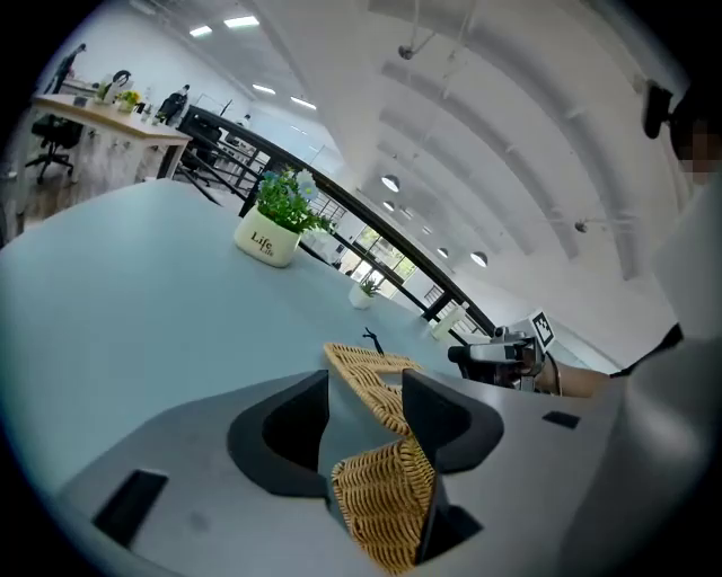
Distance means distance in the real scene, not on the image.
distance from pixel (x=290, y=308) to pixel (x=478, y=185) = 5.14 m
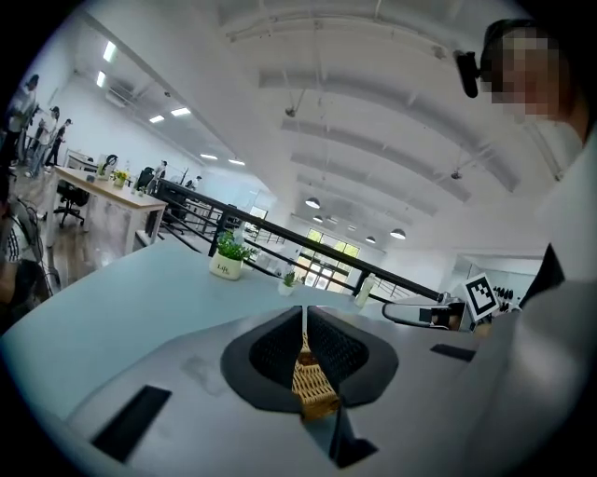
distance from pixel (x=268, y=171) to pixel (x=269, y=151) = 0.71 m
